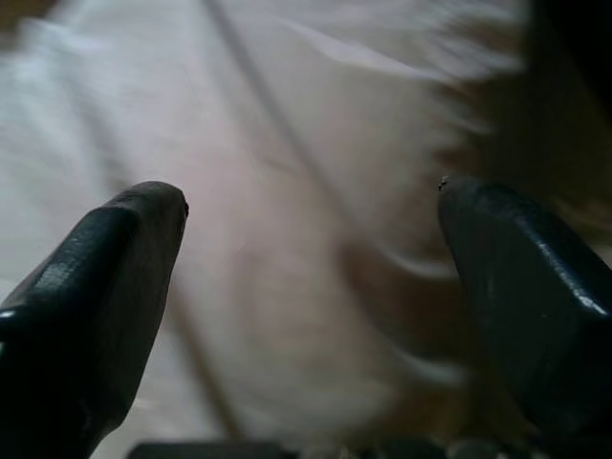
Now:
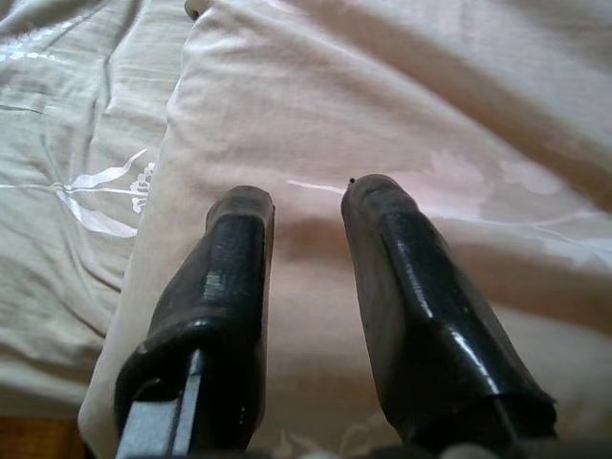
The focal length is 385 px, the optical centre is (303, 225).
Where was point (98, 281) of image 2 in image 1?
out of view
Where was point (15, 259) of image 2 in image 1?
out of view
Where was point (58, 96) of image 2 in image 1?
out of view
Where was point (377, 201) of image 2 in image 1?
on the gripper
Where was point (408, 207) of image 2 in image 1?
on the gripper
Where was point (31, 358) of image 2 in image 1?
out of view
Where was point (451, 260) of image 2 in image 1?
on the gripper
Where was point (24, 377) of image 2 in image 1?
out of view
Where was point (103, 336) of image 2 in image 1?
out of view
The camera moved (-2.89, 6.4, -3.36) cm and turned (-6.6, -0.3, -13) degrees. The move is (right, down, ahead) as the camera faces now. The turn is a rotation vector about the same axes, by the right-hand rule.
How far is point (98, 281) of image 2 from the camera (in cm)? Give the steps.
Same point in image 1: out of view, so can't triangulate
Estimated depth ≈ 29.5 cm
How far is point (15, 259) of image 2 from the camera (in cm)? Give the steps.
Same point in image 1: out of view, so can't triangulate
Estimated depth ≈ 30.4 cm
